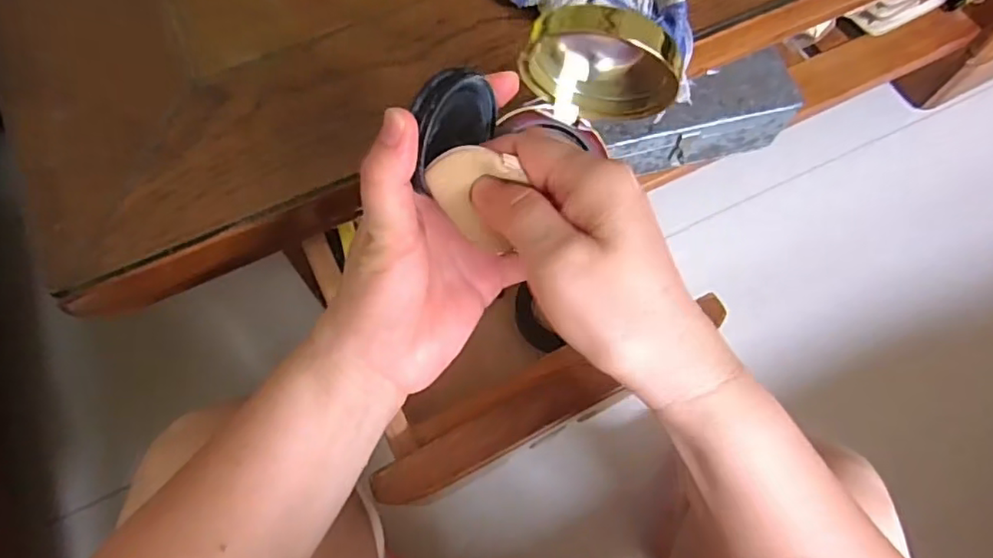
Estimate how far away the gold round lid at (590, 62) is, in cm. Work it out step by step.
Endpoints: (519, 62), (682, 63)
Real size ≈ 7.9 cm
Apparent size = √((682 − 519)² + (63 − 62)²) = 163 px
Focal length ≈ 610 px
Distance from the camera = focal length × real size / apparent size = 610 × 7.9 / 163 = 29.6 cm
